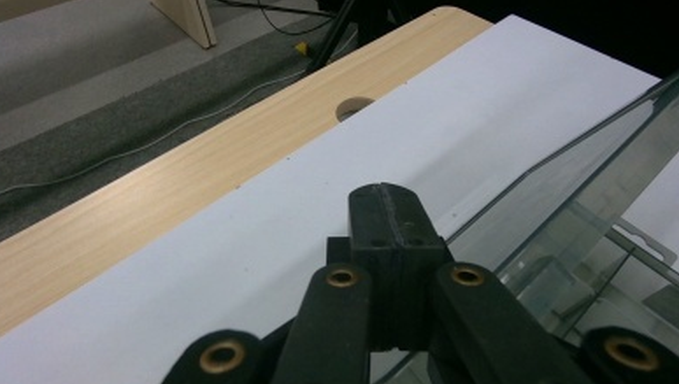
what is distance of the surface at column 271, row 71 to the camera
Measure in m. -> 1.521 m
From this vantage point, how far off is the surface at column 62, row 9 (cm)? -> 182.5 cm
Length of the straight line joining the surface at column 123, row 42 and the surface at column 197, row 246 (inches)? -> 68.8 in
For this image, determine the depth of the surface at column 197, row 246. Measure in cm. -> 28.0 cm
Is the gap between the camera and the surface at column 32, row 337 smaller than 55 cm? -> yes
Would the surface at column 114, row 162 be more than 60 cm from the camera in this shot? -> yes
